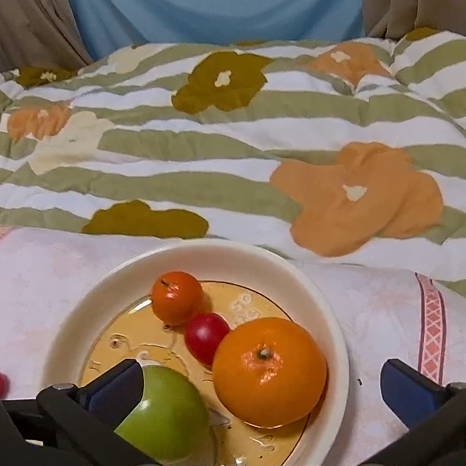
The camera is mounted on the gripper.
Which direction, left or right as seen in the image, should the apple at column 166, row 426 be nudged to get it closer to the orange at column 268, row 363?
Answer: Right.
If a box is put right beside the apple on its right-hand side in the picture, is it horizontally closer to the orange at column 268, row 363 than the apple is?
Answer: Yes.
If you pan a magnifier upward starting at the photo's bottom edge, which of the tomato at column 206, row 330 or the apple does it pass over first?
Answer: The apple.
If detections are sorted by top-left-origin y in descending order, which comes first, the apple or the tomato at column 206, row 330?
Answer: The apple.
